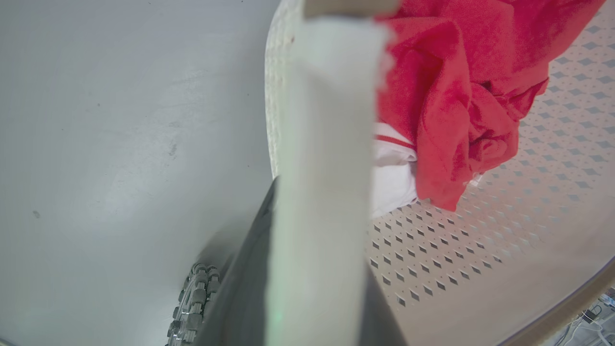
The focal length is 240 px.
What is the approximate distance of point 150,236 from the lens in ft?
1.294

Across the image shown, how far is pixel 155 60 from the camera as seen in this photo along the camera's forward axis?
31.3 centimetres

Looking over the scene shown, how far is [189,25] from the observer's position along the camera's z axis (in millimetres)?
312

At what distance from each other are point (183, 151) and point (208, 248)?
0.189 meters

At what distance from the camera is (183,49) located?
1.042ft

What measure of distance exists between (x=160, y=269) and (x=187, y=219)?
0.376 ft

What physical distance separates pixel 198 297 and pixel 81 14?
381 mm

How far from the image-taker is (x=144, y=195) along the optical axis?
369mm

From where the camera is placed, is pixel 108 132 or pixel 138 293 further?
pixel 138 293

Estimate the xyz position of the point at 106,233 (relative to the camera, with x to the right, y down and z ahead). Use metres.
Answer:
(-0.328, 0.111, 0.374)

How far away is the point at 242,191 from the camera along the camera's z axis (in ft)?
1.372

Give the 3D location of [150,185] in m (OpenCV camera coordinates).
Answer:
(-0.245, 0.031, 0.366)

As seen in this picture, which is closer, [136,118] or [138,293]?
[136,118]

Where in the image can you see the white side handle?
(326,120)

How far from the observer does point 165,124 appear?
34.2 cm

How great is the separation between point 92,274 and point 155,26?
1.394 feet

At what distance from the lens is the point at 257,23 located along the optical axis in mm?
326
